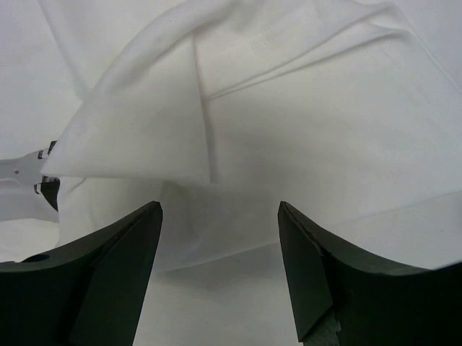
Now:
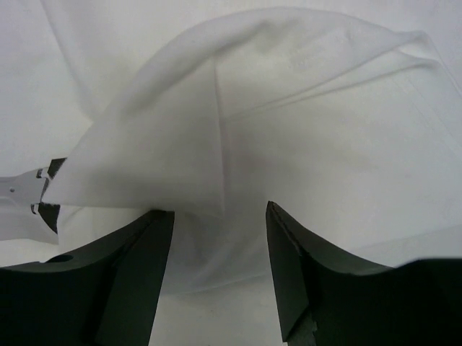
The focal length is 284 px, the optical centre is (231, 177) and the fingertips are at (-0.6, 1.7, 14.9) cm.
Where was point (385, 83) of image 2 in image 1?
[358, 55]
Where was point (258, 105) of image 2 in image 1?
[238, 81]
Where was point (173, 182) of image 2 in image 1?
[160, 156]
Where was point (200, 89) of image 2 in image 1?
[181, 66]
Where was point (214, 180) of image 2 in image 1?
[199, 154]
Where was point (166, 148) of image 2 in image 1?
[152, 123]
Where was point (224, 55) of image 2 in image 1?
[203, 33]
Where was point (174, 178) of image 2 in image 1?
[161, 152]
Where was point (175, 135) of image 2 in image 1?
[160, 111]
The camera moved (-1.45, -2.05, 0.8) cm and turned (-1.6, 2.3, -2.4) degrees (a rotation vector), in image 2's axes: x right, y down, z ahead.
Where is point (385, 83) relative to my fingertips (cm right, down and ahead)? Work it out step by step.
Match in image 1: (358, 55)
Lens distortion: small
With the camera's turn undone = (358, 55) rotated by (1.6, -2.3, 2.4) degrees = (351, 53)
Disparity in x = 351 - 385 = -34 px
Pixels from centre = 351 - 231 = 120 px
Depth = (focal length · move right - pixels from centre · move ahead) / disparity = (284 · (-1.45) - 120 · 0.8) / (-34) = (-411.8 - 96) / (-34) = -507.8 / (-34) = 14.9 cm
Right of the camera = (x - centre x) · depth / focal length = (385 - 231) · 14.9 / 284 = 8.1 cm
Down from the camera = (y - centre y) · depth / focal length = (83 - 177) · 14.9 / 284 = -4.9 cm
From the fingertips = (right, down, depth) - fingertips = (8.1, -4.9, 14.9) - (-0.6, 1.7, 14.9) = (8.7, -6.6, 0.0) cm
Between the fingers? no
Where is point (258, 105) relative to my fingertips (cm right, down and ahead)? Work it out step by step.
Match in image 1: (238, 81)
Lens distortion: small
With the camera's turn undone = (238, 81) rotated by (1.6, -2.3, 2.4) degrees = (231, 72)
Disparity in y = 72 - 105 = -33 px
Pixels from centre = 72 - 177 = -105 px
Depth = (focal length · move down - pixels from centre · move ahead) / disparity = (284 · (-2.05) - (-105) · 0.8) / (-33) = (-582.2 - (-84)) / (-33) = -498.2 / (-33) = 15.1 cm
Right of the camera = (x - centre x) · depth / focal length = (258 - 231) · 15.1 / 284 = 1.4 cm
Down from the camera = (y - centre y) · depth / focal length = (105 - 177) · 15.1 / 284 = -3.8 cm
From the fingertips = (right, down, depth) - fingertips = (1.4, -3.8, 15.1) - (-0.6, 1.7, 14.9) = (2.0, -5.5, 0.2) cm
Between the fingers? no
